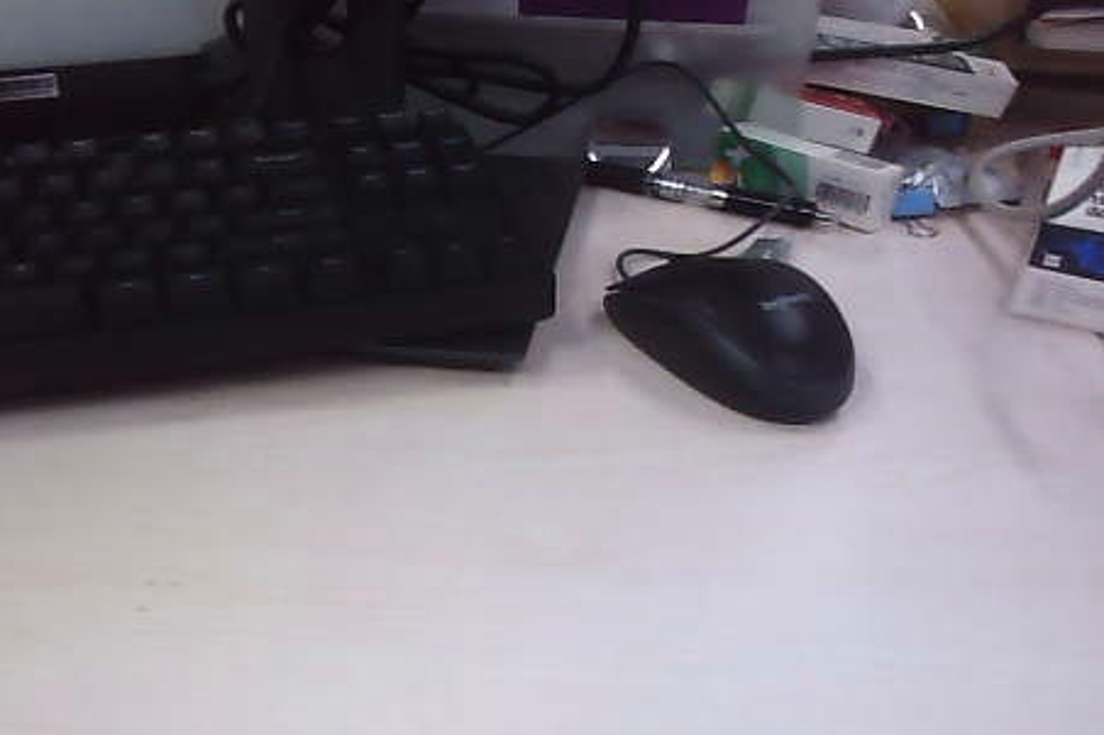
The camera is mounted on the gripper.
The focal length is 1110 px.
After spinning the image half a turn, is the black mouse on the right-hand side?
no
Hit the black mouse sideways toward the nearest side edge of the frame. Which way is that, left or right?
right
